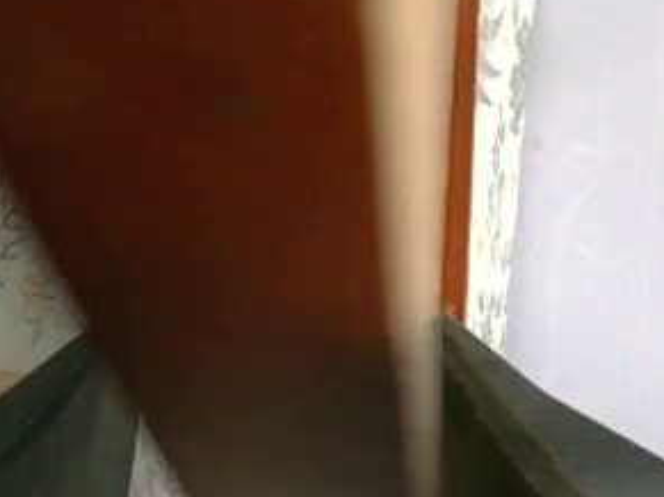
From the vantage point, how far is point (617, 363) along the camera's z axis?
65.3cm

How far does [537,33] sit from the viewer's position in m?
0.68

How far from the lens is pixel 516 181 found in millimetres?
672

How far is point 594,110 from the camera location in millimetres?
663

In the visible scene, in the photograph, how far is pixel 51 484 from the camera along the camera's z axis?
0.316 feet

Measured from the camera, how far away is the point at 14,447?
0.298 feet

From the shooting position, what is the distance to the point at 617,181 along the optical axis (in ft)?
2.15

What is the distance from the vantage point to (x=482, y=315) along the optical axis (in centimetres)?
62.6
